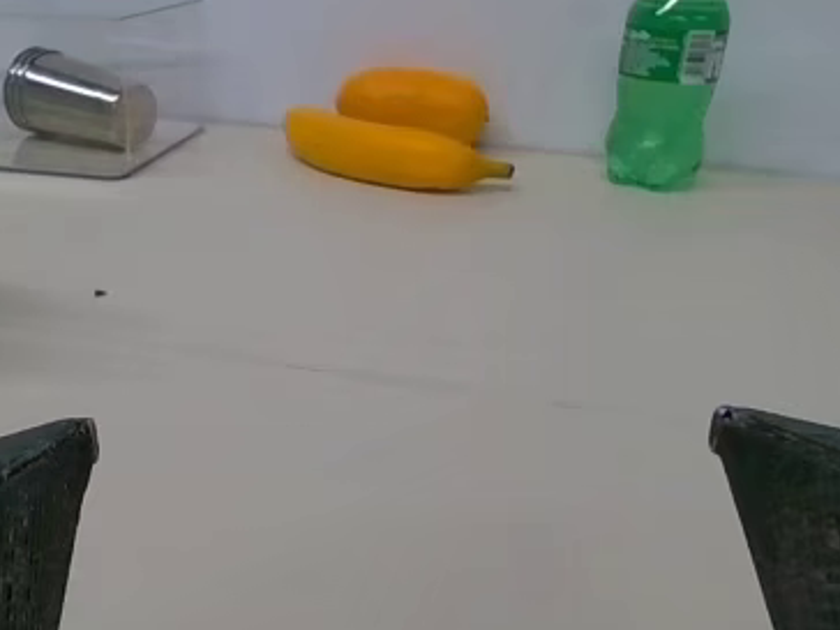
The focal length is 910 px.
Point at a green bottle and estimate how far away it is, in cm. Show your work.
Position in the image: (665, 56)
Edges: (622, 43), (722, 61)
Size in pixels = √((722 - 622)² + (61 - 43)²) = 102 px
Real size ≈ 6.1 cm
Distance from the camera = focal length · real size / size in pixels = 910 · 6.1 / 102 = 54.4 cm
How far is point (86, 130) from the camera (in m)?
0.614
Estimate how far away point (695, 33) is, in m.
0.546
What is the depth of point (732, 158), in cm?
64.9
